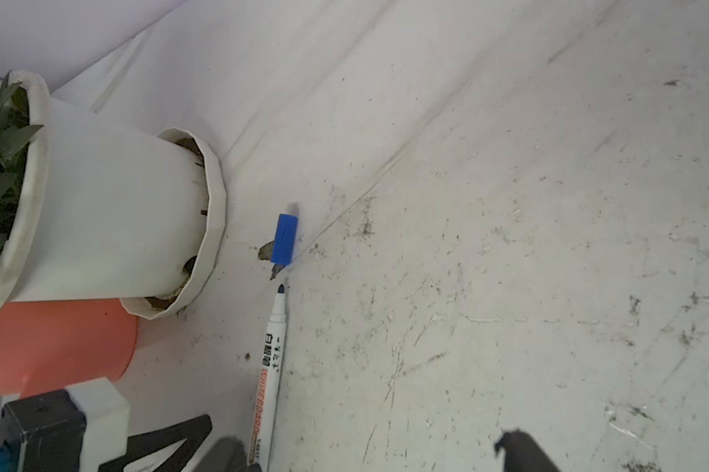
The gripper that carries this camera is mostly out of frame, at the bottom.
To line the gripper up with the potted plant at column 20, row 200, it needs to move 209 mm to the left.
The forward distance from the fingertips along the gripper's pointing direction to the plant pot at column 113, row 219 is 214 mm.
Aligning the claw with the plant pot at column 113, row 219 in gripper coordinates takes 183 mm to the left and 61 mm down.
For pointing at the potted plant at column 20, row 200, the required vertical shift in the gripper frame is down.
